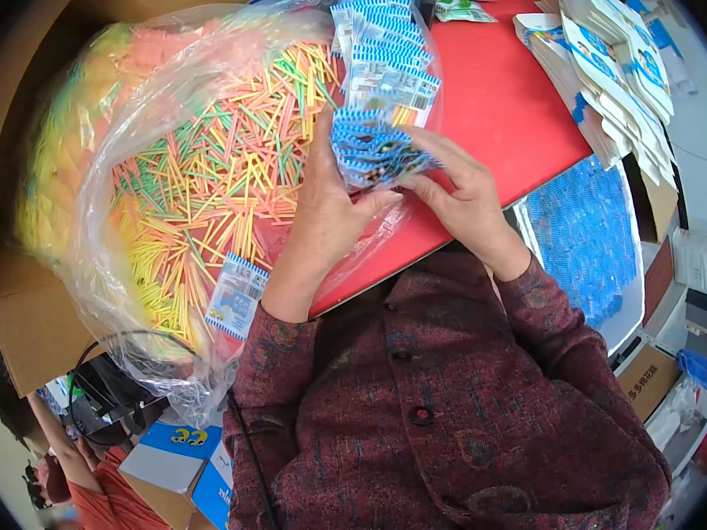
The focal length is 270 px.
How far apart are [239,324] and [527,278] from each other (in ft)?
1.133

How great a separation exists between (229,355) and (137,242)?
212mm

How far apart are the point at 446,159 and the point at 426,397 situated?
200 mm

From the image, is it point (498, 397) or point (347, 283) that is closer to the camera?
point (498, 397)

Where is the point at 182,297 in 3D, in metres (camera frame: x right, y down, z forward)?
(-0.234, 0.044, 0.320)

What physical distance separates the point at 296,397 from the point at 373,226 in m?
0.217

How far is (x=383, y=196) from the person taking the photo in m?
0.256

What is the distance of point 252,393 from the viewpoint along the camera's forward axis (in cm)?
26.3

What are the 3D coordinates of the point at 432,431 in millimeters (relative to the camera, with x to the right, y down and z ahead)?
(61, 128, 174)

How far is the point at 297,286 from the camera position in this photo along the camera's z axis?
0.240 meters

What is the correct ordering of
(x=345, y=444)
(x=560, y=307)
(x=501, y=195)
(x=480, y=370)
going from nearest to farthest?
(x=345, y=444)
(x=480, y=370)
(x=560, y=307)
(x=501, y=195)

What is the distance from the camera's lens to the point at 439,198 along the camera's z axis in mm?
231

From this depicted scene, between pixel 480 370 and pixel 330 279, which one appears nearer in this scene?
pixel 480 370

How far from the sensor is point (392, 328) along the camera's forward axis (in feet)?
1.016

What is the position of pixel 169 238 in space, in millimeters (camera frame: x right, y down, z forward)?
(-250, -38, 308)

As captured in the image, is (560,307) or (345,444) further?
(560,307)

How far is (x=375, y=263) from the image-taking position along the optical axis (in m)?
0.307

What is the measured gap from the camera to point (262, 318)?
256mm

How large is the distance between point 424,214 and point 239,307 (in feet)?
0.832

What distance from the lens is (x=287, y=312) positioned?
0.252 meters

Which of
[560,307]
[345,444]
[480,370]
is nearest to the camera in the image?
[345,444]

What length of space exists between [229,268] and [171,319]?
0.424ft

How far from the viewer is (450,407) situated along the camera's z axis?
0.635ft
